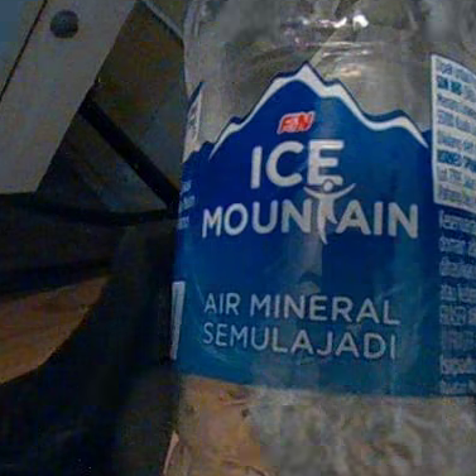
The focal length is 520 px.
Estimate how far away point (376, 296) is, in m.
0.06
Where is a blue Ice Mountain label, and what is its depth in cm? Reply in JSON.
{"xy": [326, 279], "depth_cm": 6.3}
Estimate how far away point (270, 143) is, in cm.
6.9
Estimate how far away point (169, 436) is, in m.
0.08
